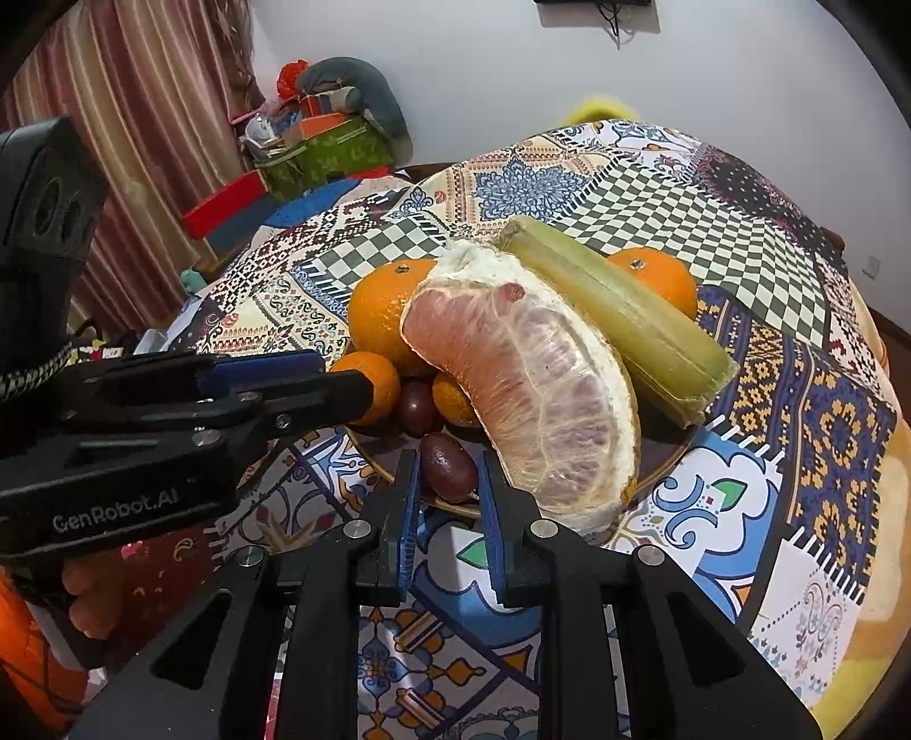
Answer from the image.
For it to be horizontally centred in the picture, the dark brown round plate at column 665, row 443 would have to travel to the left.
Considering only the image's vertical axis, the way the dark brown round plate at column 665, row 443 lies from the small orange at column 659, row 271 is down.
In image terms, the vertical direction the peeled pomelo wedge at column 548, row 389 must move to reach the small orange at column 659, row 271 is up.
